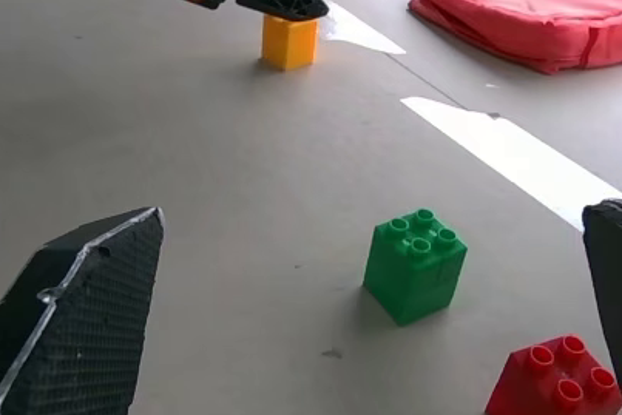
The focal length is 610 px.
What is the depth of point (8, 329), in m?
0.063
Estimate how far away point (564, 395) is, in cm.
21.2
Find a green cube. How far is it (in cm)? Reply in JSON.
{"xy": [415, 266], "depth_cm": 25.6}
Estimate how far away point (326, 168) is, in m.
0.363
